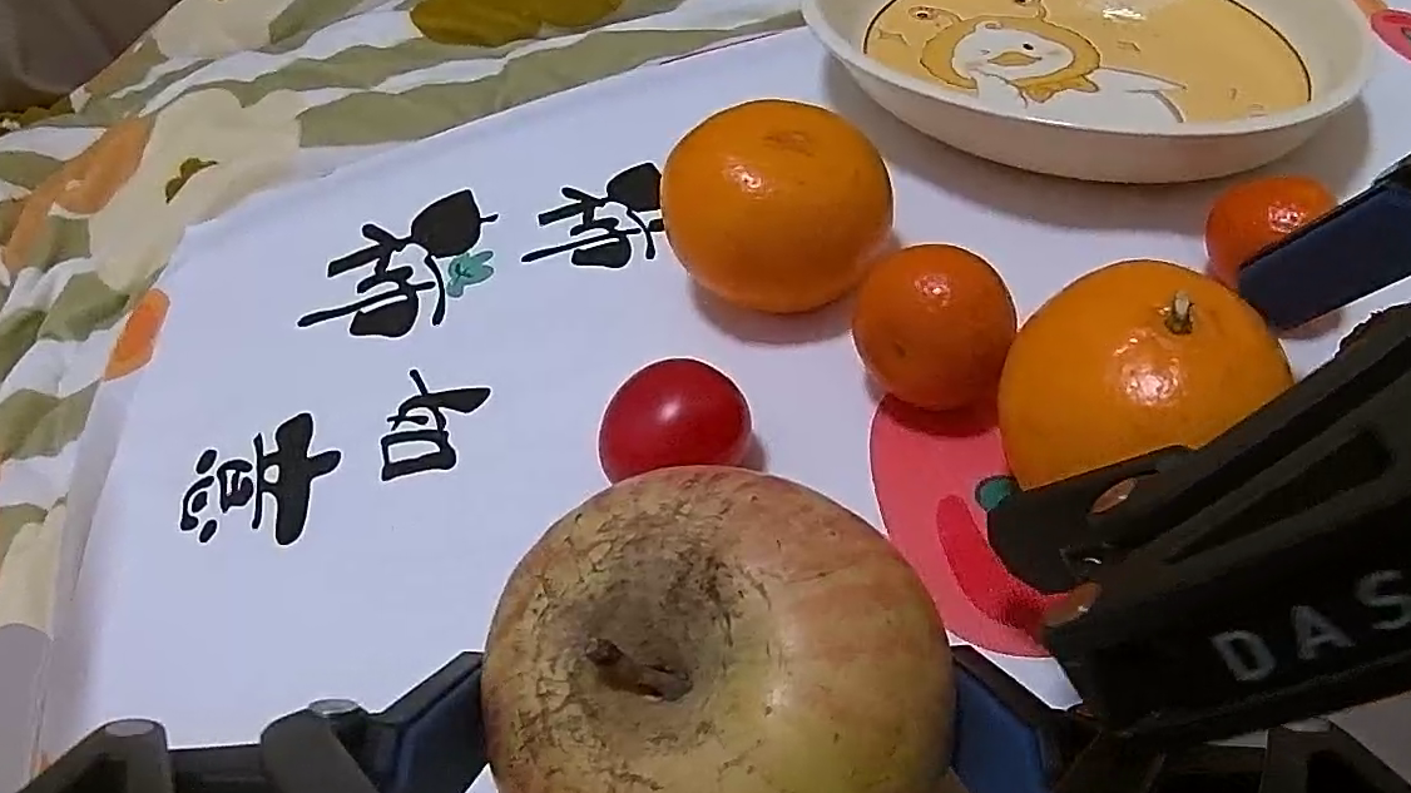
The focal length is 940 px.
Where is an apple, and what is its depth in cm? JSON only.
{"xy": [716, 669], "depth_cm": 11.6}
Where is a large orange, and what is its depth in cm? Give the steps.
Location: (778, 199)
Endpoints: (662, 206), (891, 206)
Apparent size = 891 - 662 = 229 px
Physical size ≈ 5.7 cm
Depth = focal length · physical size / apparent size = 940 · 5.7 / 229 = 23.4 cm
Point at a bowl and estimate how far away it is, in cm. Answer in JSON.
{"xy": [1036, 30], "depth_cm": 30.4}
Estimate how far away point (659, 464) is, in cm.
19.6
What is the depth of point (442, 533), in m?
0.220
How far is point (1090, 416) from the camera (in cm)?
15.8
